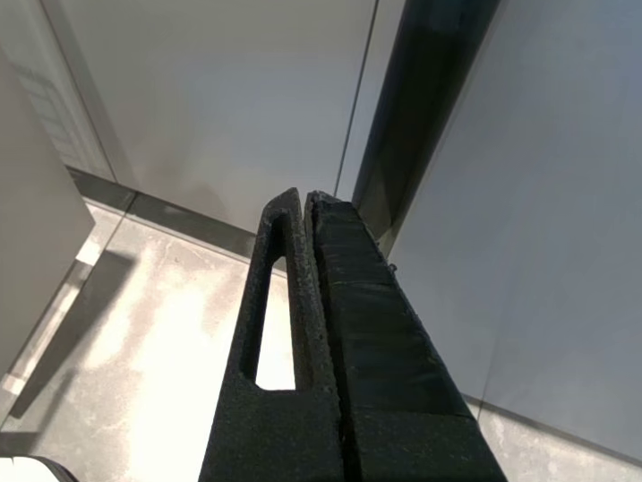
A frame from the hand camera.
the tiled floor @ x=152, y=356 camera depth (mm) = 797
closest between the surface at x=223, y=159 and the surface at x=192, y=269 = surface at x=223, y=159
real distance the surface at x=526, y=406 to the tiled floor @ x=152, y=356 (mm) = 492
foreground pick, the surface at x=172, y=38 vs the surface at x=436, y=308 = surface at x=172, y=38
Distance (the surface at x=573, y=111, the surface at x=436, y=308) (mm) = 293
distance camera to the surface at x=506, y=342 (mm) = 599
